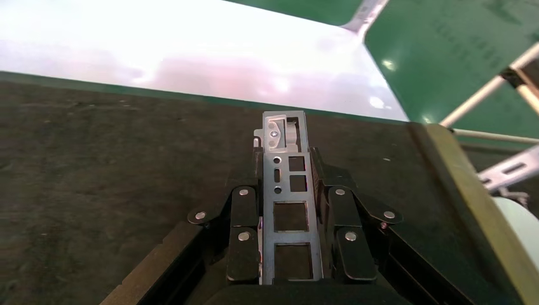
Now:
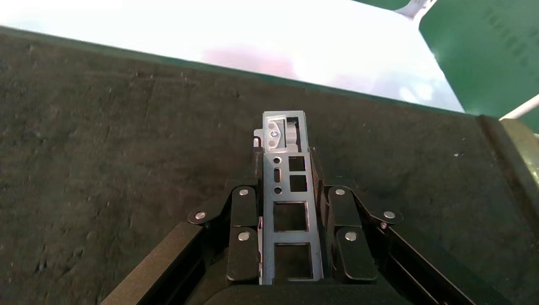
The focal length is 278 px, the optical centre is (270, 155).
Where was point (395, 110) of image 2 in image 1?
[331, 122]
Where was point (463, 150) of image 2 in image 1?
[392, 154]
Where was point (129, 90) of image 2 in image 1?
[67, 120]
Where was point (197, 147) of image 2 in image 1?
[138, 170]
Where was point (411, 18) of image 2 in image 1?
[356, 32]
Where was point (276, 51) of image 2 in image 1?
[226, 70]
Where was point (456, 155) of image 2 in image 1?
[386, 159]
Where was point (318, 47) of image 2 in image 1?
[268, 64]
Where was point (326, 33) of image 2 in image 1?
[275, 51]
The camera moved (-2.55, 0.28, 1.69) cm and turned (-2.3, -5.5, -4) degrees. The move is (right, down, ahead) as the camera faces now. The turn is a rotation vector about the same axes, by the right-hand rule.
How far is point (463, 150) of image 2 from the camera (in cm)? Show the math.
Same point in image 1: (392, 154)
Lens distortion: small
Corrected for the turn = (392, 154) rotated by (2.3, 5.5, 4) degrees = (426, 152)
Disparity in x = 426 − 463 = -37 px
Pixels from centre = 426 − 270 = 156 px
Depth = (focal length × move right − pixels from centre × move ahead) ÷ disparity = (278 × (-2.55) − 156 × 1.69) ÷ (-37) = (-708.9 − 263.64) ÷ (-37) = -972.54 ÷ (-37) = 26.3 cm
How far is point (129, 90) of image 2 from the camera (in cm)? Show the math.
Same point in image 1: (67, 120)
Lens distortion: small
Corrected for the turn = (67, 120) rotated by (2.3, 5.5, 4) degrees = (107, 99)
Disparity in x = 107 − 129 = -22 px
Pixels from centre = 107 − 270 = -163 px
Depth = (focal length × move right − pixels from centre × move ahead) ÷ disparity = (278 × (-2.55) − (-163) × 1.69) ÷ (-22) = (-708.9 − (-275.47)) ÷ (-22) = -433.43 ÷ (-22) = 19.7 cm
